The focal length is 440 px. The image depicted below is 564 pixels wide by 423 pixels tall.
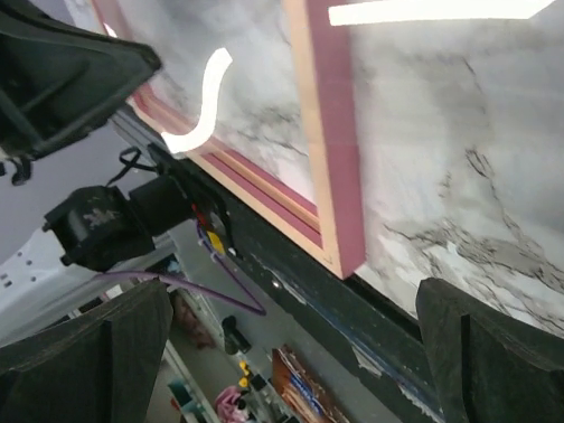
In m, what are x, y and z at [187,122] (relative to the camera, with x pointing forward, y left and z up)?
(0.420, 0.088, 0.083)

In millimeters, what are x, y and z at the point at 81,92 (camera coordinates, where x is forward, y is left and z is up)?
(255, 112, 66)

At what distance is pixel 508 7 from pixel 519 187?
59 mm

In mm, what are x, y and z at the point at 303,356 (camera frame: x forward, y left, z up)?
(512, -26, -171)

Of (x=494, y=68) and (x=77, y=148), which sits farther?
(x=77, y=148)

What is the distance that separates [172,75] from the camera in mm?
396

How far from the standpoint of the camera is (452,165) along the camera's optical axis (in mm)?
170

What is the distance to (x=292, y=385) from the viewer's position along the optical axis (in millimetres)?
558

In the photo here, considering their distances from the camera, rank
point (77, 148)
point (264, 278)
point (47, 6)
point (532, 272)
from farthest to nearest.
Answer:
point (77, 148)
point (47, 6)
point (264, 278)
point (532, 272)

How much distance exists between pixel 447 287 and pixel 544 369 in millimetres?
58

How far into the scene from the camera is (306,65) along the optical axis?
18.4 centimetres

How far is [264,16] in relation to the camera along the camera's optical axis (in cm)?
22.9

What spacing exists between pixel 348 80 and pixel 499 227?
0.090m

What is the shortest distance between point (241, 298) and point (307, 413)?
0.595 ft

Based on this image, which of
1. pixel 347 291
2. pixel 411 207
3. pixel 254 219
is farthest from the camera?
pixel 254 219

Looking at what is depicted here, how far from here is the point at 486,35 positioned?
0.133 meters

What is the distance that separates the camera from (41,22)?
259 mm

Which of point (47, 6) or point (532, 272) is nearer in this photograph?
point (532, 272)

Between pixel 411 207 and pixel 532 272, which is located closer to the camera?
pixel 532 272

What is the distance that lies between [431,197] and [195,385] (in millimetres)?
2603

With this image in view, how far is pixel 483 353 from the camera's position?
0.296 ft

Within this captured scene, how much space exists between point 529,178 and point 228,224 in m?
0.368

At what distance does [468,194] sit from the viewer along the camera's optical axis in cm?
17.1
